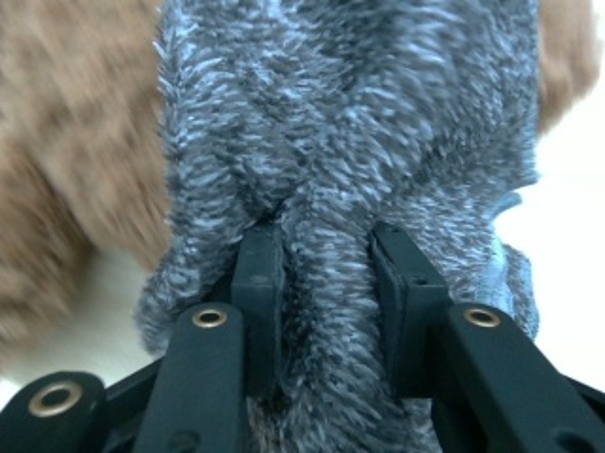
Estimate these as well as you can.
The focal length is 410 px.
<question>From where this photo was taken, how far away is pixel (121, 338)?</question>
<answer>Roughly 0.158 m</answer>
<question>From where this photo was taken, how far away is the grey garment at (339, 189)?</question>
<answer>Roughly 0.093 m</answer>
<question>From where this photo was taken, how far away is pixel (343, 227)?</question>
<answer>Roughly 0.093 m</answer>
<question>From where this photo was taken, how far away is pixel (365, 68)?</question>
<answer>Roughly 0.093 m</answer>
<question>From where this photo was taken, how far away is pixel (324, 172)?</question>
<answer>Roughly 0.094 m</answer>
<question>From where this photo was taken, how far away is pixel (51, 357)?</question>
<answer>Roughly 0.151 m</answer>
